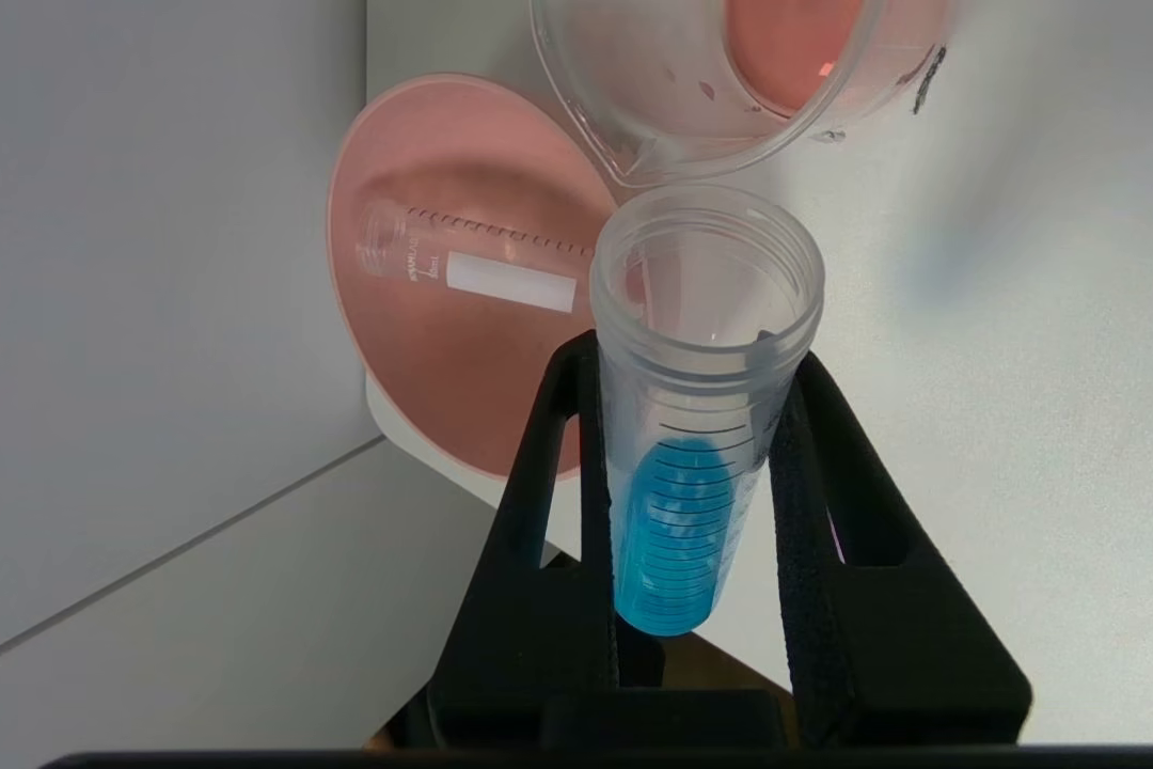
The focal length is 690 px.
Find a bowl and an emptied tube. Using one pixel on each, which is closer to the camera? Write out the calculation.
Bowl: at (452, 354), depth ≈ 31.0 cm
Emptied tube: at (461, 263), depth ≈ 26.4 cm
Comparison: 26.4 < 31.0
Answer: emptied tube
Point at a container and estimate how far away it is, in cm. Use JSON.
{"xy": [720, 85], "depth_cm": 22.6}
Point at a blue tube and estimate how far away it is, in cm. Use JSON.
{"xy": [697, 427], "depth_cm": 10.5}
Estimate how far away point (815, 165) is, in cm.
24.5
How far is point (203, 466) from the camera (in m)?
0.347
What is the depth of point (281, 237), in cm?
33.1
